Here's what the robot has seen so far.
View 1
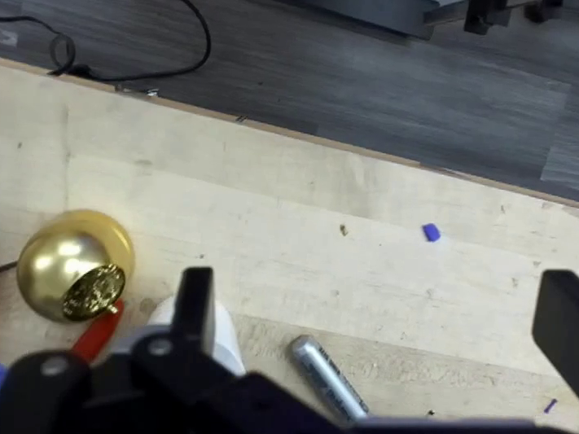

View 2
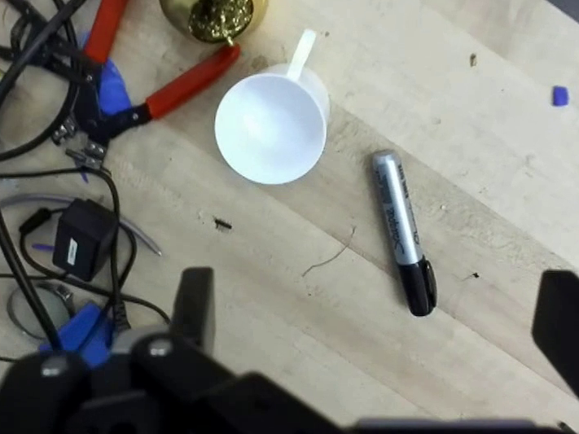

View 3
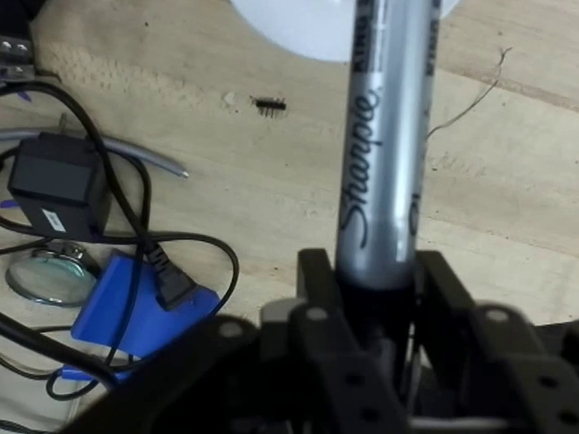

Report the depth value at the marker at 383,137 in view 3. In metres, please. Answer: around 0.14 m
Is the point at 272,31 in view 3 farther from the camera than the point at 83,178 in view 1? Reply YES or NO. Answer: NO
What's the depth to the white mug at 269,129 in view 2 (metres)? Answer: around 0.39 m
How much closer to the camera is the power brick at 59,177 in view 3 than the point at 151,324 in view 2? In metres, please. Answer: 0.27 m
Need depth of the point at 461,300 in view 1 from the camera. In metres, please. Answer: around 0.46 m
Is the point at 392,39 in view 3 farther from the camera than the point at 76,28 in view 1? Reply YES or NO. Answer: NO
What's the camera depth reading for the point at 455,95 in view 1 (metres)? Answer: around 1.41 m
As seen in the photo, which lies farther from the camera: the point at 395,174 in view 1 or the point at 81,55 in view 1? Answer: the point at 81,55 in view 1
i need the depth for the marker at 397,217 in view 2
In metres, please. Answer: around 0.46 m
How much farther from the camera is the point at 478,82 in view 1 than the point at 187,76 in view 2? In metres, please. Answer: 0.96 m
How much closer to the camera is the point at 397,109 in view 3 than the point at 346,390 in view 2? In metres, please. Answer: 0.41 m
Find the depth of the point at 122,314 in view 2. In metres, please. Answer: around 0.54 m
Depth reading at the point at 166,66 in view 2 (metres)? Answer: around 0.47 m
